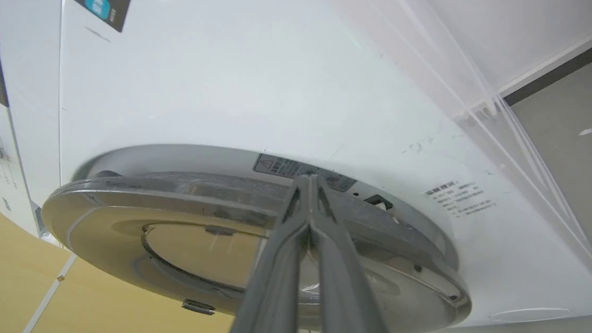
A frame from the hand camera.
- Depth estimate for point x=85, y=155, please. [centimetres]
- Approximately 22.9 cm.
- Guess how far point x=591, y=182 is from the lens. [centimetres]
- Approximately 45.4 cm.
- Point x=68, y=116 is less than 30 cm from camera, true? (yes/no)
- Yes.
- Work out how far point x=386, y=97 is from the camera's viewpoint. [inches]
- Approximately 5.0 in.
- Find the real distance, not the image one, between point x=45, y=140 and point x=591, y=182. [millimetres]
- Approximately 824 mm.
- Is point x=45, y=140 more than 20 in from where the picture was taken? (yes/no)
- No.
